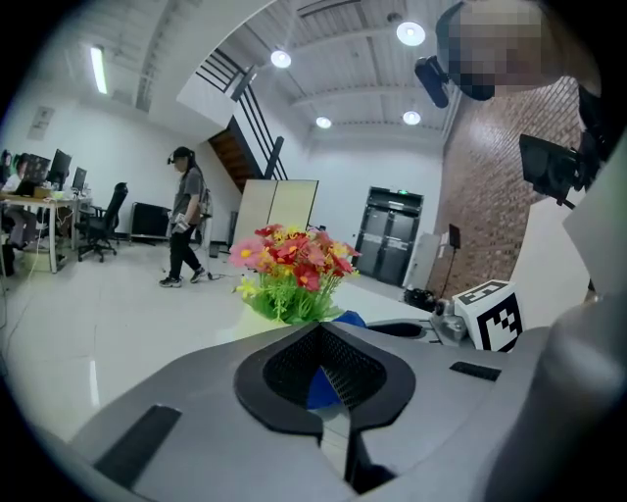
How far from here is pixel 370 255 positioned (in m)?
5.13

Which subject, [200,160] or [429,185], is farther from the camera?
[429,185]

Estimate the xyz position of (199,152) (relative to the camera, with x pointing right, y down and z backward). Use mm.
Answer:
(-2956, -2411, -2704)

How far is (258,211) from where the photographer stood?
9.260ft

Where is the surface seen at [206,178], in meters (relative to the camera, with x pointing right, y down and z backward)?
(-2.905, -1.828, -3.096)

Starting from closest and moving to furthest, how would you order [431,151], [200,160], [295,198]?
[295,198], [200,160], [431,151]

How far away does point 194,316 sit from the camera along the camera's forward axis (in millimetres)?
1096

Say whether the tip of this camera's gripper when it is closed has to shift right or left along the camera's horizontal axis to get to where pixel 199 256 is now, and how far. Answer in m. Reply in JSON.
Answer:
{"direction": "left", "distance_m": 2.443}

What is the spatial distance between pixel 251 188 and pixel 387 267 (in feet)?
15.53

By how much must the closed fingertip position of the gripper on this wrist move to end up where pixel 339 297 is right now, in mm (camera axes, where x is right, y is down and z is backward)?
(69, 124, -419)

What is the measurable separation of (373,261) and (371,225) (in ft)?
4.26

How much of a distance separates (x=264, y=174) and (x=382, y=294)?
4.36 meters

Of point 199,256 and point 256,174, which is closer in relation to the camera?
point 199,256

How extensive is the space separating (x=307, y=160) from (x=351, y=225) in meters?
3.49

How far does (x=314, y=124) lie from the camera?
5428 millimetres

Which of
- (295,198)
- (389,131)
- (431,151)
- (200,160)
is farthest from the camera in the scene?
(389,131)

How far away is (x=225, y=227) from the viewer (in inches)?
157.97

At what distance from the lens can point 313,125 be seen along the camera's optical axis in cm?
554.8

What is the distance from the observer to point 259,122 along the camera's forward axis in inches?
118.37

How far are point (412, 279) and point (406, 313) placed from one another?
3.99m

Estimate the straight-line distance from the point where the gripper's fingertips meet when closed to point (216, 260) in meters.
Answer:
3.37

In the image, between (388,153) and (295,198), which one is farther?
(388,153)

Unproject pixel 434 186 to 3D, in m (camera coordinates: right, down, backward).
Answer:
(3.942, -2.139, -4.090)

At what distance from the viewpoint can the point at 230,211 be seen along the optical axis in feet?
13.20

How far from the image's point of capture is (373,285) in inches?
163.15

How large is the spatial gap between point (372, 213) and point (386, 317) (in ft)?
17.00

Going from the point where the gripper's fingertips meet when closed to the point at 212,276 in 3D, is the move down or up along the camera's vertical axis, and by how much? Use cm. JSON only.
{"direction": "down", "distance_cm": 35.6}
